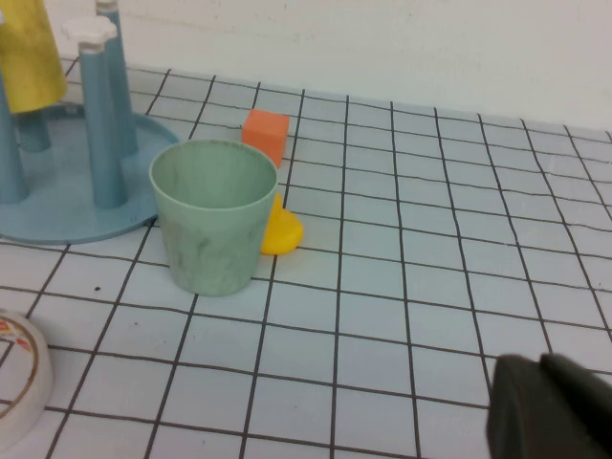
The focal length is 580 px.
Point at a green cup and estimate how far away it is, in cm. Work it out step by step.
Position in the image: (213, 185)
Edges: (213, 140), (213, 295)
Size in pixels = 295 - 140 = 155 px
Physical size ≈ 9.9 cm
Distance = focal length · physical size / size in pixels = 580 · 9.9 / 155 = 37.0 cm
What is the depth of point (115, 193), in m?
0.396
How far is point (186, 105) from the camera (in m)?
0.515
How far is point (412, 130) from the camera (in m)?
0.539
